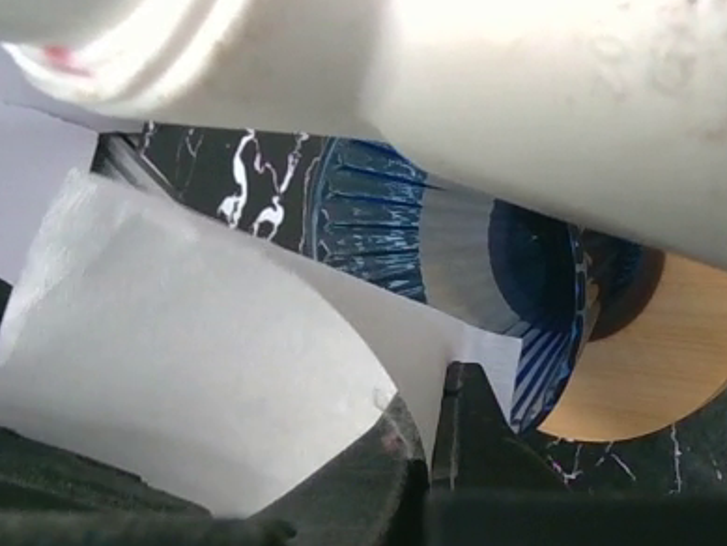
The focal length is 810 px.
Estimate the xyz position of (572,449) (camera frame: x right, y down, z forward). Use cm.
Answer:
(10.7, 9.0, 40.1)

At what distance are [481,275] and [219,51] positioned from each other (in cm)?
20.8

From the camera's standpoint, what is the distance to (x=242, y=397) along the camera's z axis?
14.2 cm

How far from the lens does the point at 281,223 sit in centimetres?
54.9

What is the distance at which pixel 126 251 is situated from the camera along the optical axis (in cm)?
14.2

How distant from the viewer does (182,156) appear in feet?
2.057

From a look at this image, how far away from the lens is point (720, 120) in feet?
0.140

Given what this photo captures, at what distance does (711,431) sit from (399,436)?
0.292 meters

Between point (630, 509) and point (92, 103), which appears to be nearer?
point (630, 509)

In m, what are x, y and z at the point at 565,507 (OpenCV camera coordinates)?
(0.008, 0.010, 0.033)

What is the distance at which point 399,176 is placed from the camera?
0.760 ft

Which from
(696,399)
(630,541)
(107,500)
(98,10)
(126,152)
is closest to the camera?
(630,541)

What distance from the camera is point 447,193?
0.243 meters

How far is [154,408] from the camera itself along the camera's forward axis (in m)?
0.140

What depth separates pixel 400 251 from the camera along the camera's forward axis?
244mm

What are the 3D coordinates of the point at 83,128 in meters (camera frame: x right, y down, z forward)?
(-0.218, -0.114, 0.682)

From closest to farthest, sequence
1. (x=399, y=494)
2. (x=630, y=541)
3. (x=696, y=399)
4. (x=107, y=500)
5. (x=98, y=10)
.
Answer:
1. (x=630, y=541)
2. (x=98, y=10)
3. (x=399, y=494)
4. (x=107, y=500)
5. (x=696, y=399)

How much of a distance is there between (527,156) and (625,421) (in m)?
0.189

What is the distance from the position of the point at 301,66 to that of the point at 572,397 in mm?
200

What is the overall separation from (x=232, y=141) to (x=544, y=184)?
0.544 metres

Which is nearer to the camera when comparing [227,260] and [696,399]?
[227,260]

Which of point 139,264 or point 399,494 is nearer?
point 399,494
